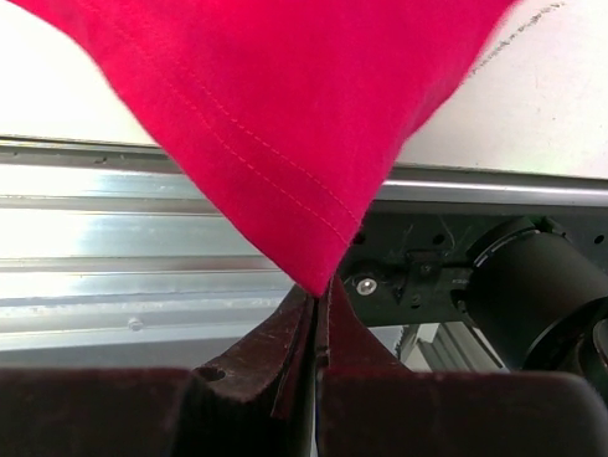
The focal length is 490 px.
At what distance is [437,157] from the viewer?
0.712 ft

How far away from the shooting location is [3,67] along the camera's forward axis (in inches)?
6.42

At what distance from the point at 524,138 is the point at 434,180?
0.05m

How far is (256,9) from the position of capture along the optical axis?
16.1cm

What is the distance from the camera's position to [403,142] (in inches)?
7.87

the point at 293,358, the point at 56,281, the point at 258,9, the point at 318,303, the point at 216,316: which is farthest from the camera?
the point at 216,316

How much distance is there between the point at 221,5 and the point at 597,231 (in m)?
0.22

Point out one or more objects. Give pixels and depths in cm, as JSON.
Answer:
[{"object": "aluminium rail", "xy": [118, 216], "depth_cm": 20.0}, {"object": "shirt", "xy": [292, 67], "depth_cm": 16.9}]

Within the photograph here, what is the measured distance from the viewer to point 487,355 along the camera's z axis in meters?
0.30

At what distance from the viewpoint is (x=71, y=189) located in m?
0.19

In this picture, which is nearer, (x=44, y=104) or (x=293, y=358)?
(x=293, y=358)

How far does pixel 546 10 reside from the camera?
0.19 m

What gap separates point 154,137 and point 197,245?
0.06 metres

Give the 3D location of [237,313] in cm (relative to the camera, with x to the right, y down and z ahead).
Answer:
(-3.2, 4.1, 23.8)

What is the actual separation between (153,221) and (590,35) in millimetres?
201

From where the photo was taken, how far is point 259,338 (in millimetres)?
96

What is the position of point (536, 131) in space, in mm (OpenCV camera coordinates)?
(109, -46, 221)

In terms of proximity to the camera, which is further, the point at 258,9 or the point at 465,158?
the point at 465,158
